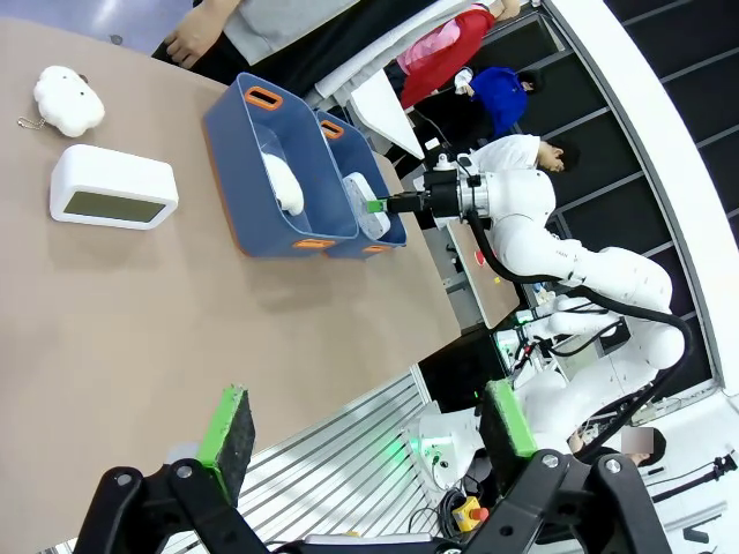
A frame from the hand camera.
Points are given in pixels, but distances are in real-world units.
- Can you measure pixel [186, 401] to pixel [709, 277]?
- 4743 millimetres
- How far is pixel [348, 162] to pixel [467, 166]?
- 281 millimetres
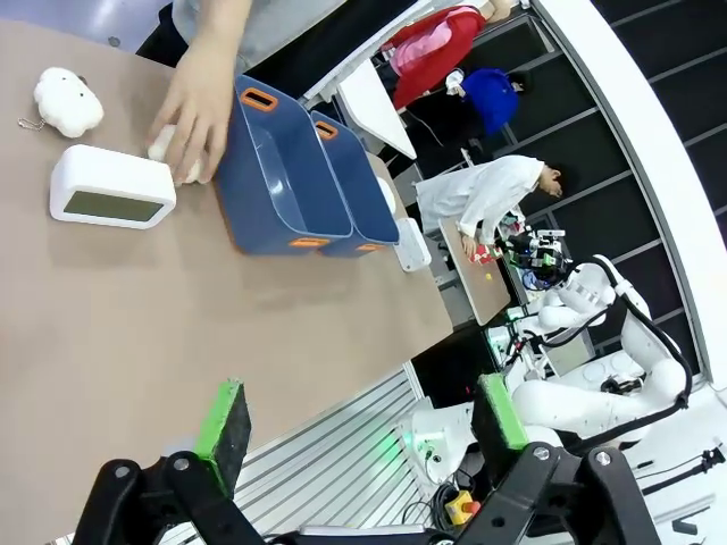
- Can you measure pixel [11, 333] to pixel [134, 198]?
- 179 millimetres
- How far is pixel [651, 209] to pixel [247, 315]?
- 4556 millimetres
